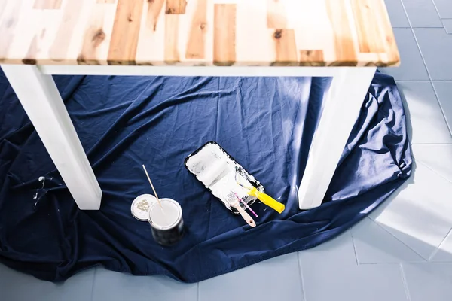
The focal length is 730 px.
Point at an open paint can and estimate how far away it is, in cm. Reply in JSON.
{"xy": [166, 221], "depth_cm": 236.1}
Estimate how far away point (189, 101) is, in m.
2.769
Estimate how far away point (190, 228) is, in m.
2.457
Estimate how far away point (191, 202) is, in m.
2.511
